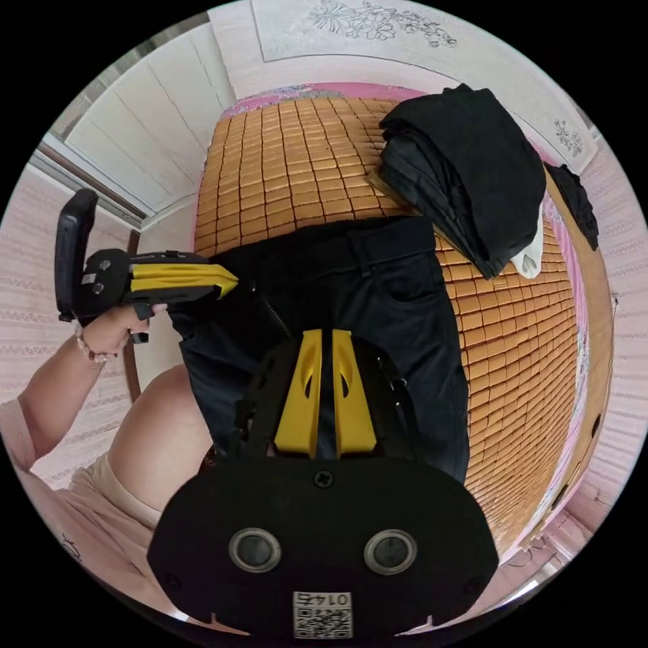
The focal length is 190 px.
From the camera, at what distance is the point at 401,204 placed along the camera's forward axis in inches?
5.94

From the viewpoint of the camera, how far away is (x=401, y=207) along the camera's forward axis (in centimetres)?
15.2

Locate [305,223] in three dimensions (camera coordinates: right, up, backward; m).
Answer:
(-0.018, 0.095, -0.152)

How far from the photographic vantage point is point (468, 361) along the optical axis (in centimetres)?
14.8

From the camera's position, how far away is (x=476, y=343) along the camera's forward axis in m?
0.15

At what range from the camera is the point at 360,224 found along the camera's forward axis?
150mm

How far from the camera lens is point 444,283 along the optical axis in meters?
0.14

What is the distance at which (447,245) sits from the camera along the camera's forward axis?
14.7cm

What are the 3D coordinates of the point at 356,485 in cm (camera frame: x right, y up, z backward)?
(0.8, -4.3, -4.2)

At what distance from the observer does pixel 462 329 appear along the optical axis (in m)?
0.15

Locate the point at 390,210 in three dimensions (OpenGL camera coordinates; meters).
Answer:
(0.060, 0.112, -0.151)

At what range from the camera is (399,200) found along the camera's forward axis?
150mm
